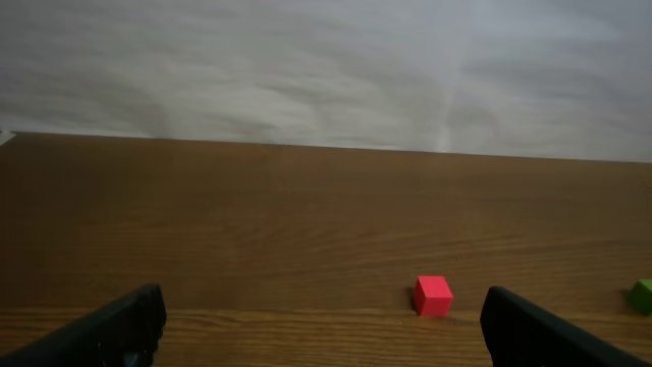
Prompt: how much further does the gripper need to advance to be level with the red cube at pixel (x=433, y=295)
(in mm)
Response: 161 millimetres

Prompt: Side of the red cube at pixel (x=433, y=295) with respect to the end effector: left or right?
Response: right

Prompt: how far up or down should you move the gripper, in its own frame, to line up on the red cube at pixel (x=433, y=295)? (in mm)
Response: down: 152 millimetres

